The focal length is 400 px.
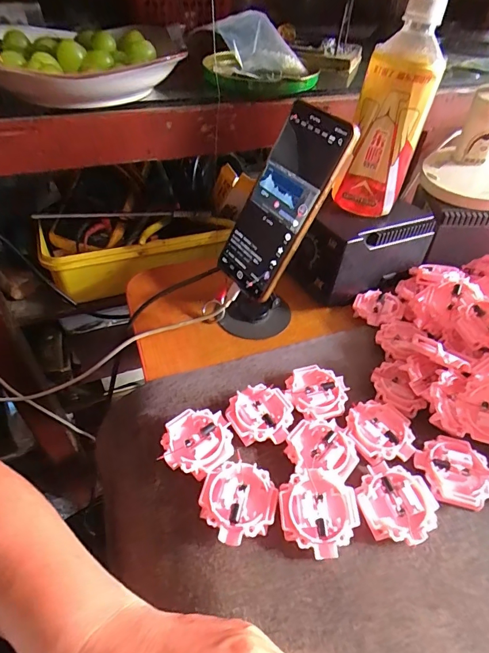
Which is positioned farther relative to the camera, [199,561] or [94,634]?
[199,561]

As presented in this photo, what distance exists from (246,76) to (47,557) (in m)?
0.475

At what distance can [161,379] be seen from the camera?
1.205ft

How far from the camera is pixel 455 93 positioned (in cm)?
50.8

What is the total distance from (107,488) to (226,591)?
146 mm

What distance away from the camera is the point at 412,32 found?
34.9 cm

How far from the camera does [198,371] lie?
37.7 cm

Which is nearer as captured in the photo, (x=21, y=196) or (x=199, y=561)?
(x=199, y=561)

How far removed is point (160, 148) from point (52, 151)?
0.105 metres

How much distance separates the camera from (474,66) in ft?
1.869

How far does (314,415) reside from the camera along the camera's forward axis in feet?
1.099

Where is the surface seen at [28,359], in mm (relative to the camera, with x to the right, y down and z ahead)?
(-289, 43, 536)

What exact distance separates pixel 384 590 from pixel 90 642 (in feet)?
0.583

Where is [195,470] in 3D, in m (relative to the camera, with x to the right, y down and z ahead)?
(-0.036, 0.106, 0.295)

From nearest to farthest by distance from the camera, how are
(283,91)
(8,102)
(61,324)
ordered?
1. (8,102)
2. (283,91)
3. (61,324)

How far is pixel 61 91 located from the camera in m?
0.335

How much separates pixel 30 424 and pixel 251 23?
607mm

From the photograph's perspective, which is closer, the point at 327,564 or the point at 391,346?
the point at 327,564

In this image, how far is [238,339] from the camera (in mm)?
417

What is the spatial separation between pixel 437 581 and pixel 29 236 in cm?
57.4

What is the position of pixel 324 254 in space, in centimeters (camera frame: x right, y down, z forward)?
(8.6, -7.7, 43.1)

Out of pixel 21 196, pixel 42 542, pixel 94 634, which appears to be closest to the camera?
pixel 94 634

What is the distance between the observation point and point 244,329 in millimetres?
428
